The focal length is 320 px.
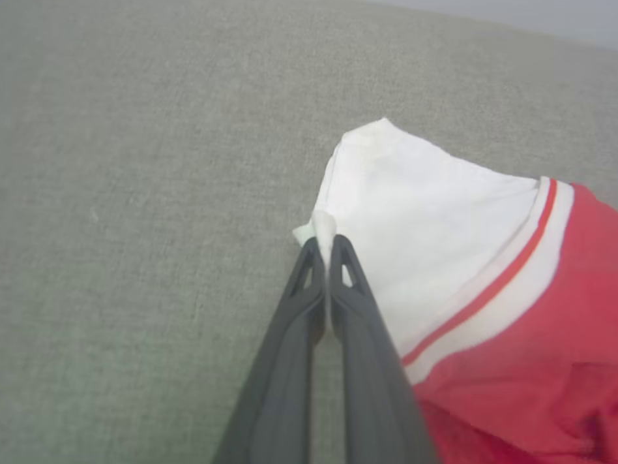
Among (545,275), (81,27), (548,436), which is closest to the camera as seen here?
(548,436)

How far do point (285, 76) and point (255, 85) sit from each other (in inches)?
0.88

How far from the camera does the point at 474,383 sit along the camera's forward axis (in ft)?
0.422

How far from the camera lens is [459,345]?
0.138m

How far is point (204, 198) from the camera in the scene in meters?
0.171

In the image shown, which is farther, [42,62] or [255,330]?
[42,62]

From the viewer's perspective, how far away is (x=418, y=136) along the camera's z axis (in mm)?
194

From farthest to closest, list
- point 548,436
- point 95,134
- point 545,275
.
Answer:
point 95,134, point 545,275, point 548,436

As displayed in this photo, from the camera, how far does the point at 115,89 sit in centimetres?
20.8

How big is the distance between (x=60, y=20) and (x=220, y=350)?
0.284 meters

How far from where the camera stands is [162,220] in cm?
16.5

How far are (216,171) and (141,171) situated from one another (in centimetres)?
3.9

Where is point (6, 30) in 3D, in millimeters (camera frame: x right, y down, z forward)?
(-228, -151, 245)

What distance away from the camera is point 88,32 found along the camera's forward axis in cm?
24.1

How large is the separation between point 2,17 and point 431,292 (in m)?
0.376

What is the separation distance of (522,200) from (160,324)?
0.640 ft

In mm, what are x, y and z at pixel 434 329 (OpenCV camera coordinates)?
(56, 44, 138)

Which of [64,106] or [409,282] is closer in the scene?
[409,282]

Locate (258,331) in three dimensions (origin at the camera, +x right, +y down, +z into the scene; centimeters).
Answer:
(-2.2, 4.3, 14.3)

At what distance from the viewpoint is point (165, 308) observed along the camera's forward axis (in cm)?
14.8

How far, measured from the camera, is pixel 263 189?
0.173 metres

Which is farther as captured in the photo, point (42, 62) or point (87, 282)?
point (42, 62)

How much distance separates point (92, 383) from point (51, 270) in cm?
5.6
